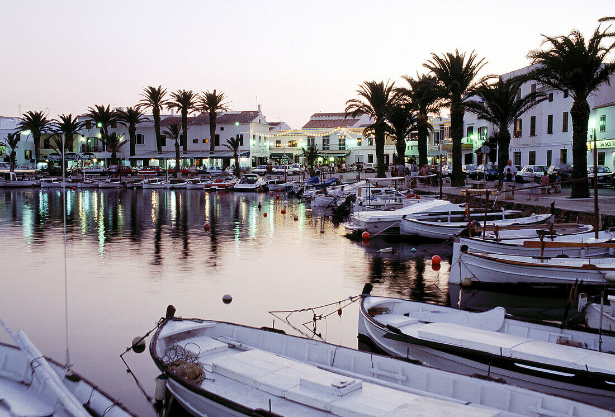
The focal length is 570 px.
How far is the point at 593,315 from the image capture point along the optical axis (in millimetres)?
11297

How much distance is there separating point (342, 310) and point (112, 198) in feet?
143

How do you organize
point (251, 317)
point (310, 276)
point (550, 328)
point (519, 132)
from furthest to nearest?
point (519, 132), point (310, 276), point (251, 317), point (550, 328)

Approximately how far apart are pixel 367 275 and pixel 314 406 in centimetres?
1188

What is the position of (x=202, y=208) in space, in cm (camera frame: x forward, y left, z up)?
(4325, 801, -2)

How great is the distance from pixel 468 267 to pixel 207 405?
35.1 feet

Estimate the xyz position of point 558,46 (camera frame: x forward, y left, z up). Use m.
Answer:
(28.67, -12.71, 8.20)

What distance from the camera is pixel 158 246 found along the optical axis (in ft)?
82.7

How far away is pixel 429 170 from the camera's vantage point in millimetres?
51969

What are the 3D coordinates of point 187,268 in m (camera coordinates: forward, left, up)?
(20.20, 4.28, -2.15)

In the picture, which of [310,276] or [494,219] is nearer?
[310,276]

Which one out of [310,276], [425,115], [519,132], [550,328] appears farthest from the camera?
[519,132]

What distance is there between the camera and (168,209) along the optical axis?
138 ft

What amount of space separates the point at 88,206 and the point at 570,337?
136 ft

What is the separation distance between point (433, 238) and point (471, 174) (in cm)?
2957

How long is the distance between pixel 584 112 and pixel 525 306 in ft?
58.4

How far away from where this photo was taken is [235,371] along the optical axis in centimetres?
849

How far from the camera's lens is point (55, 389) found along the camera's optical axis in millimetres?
7305

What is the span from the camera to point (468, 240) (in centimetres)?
1814

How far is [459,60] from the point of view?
39.1m

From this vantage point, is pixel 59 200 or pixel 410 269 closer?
pixel 410 269

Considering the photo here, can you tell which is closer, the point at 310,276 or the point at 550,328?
the point at 550,328

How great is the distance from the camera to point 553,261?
1566cm
